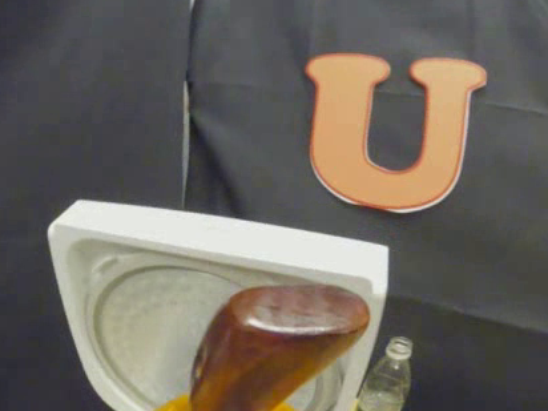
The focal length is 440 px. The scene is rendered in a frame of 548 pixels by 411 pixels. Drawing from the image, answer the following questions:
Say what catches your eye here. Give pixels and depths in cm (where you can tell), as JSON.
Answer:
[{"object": "open lid", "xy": [141, 299], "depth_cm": 26.2}, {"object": "water bottle", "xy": [381, 393]}]

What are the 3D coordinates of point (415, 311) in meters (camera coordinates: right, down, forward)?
(0.246, 0.200, 0.679)

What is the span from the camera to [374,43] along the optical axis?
689mm

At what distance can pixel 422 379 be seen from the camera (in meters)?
0.66

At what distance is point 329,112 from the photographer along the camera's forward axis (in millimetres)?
733

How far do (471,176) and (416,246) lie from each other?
16.0cm

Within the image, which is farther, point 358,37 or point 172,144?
point 172,144

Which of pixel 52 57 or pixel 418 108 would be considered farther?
pixel 52 57

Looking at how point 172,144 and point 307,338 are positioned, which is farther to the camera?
point 172,144

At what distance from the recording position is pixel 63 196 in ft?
2.67

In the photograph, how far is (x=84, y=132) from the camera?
788mm

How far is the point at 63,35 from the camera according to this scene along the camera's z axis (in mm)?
761

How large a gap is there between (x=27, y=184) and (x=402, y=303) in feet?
2.64

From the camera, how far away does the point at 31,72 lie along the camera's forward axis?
0.78m

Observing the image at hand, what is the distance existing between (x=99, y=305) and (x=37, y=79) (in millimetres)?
753

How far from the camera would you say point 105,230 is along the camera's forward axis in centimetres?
23.5

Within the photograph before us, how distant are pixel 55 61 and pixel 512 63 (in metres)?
0.88

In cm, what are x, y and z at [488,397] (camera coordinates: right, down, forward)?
(38.1, 35.6, 59.3)
